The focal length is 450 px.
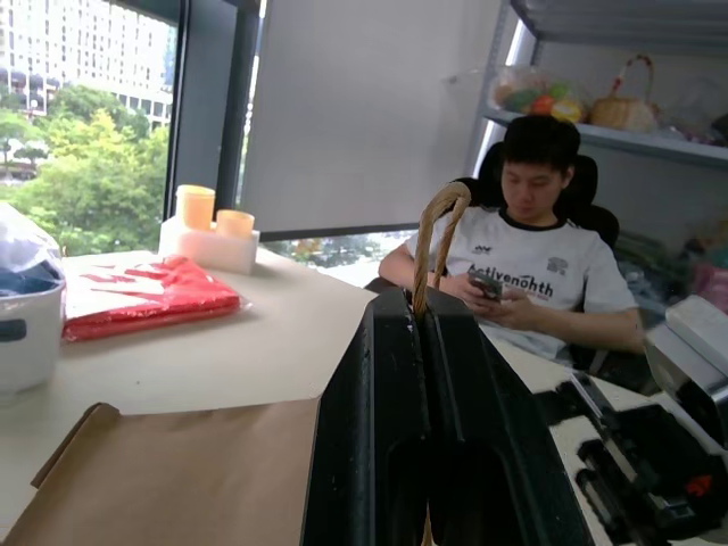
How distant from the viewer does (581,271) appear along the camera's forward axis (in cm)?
102.2

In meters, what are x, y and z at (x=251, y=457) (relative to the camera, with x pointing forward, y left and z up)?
(0.341, 0.086, -0.141)

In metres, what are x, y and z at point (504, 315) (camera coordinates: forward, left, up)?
(0.975, -0.303, -0.091)

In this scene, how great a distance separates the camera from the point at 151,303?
0.515 metres

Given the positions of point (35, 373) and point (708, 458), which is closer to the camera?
point (708, 458)

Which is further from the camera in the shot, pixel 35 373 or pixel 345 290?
pixel 345 290

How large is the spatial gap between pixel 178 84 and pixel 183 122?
0.085m

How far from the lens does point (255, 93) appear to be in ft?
3.319

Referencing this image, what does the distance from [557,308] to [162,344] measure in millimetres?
840

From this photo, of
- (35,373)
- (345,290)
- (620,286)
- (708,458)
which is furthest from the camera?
(620,286)

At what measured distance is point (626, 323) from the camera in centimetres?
97.8

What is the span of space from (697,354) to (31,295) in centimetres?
42.5

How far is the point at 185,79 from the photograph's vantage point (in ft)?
3.375

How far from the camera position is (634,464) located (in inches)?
7.78

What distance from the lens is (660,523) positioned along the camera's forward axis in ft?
0.618

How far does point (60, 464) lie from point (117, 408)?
8.3 cm

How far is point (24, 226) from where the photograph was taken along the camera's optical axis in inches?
16.31

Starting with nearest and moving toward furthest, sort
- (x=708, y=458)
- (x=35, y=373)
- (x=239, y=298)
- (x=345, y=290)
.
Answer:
(x=708, y=458) → (x=35, y=373) → (x=239, y=298) → (x=345, y=290)

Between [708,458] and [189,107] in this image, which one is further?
[189,107]

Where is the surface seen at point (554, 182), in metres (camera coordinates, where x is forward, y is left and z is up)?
(1.034, -0.438, 0.211)

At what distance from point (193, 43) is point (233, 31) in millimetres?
109

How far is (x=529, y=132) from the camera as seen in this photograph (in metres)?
1.016

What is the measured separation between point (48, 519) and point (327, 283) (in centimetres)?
57.4
